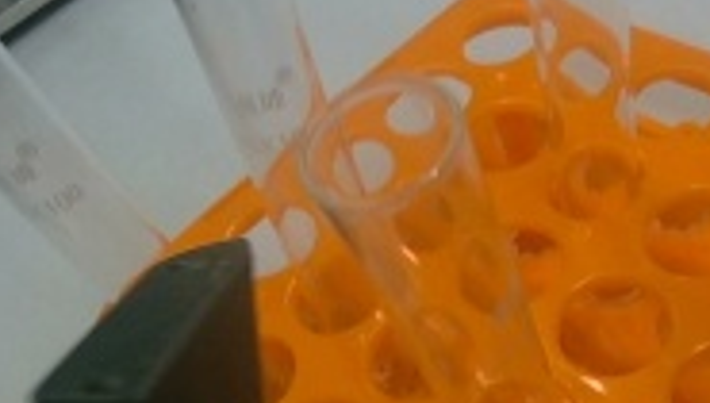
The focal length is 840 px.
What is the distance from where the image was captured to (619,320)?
0.429 ft

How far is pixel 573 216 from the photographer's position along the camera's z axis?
0.477ft

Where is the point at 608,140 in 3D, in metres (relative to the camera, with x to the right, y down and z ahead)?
(0.047, -0.011, 0.151)

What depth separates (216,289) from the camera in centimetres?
8.8

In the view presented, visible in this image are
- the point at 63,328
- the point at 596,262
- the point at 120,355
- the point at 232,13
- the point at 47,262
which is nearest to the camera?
the point at 120,355

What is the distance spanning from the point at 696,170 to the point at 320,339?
72 mm

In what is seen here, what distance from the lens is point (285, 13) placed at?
0.382 feet

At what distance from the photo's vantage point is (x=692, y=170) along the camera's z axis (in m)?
0.14

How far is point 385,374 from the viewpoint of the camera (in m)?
0.14

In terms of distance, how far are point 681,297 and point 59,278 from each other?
0.20 metres

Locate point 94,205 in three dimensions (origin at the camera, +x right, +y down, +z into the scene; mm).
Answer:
(-41, 1, 138)

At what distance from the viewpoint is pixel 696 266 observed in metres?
0.13

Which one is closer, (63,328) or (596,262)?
(596,262)

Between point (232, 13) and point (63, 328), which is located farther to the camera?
point (63, 328)

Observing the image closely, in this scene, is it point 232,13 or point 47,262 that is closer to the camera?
point 232,13

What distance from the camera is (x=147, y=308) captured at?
85mm

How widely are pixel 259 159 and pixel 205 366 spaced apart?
51 mm

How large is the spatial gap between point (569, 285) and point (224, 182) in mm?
152

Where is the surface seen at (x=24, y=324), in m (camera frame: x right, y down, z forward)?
(-0.096, 0.037, 0.255)

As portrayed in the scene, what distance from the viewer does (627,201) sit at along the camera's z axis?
0.469 ft

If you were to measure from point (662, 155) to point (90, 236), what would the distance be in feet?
0.32

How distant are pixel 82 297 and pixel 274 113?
0.15 meters

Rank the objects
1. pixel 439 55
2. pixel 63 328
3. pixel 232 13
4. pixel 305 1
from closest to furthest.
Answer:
1. pixel 232 13
2. pixel 439 55
3. pixel 63 328
4. pixel 305 1
